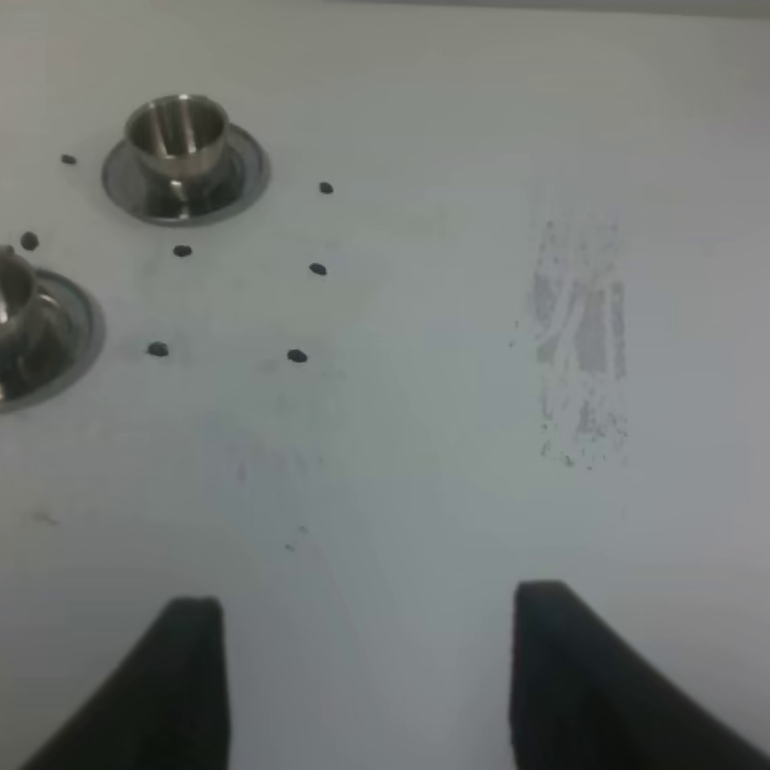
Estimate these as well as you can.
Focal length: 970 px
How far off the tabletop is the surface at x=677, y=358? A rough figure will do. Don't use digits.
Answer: Zero centimetres.
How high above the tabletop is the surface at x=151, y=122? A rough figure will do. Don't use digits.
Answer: Three centimetres.
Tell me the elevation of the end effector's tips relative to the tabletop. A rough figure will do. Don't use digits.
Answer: Twenty-five centimetres.
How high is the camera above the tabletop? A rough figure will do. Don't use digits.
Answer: Thirty-six centimetres.
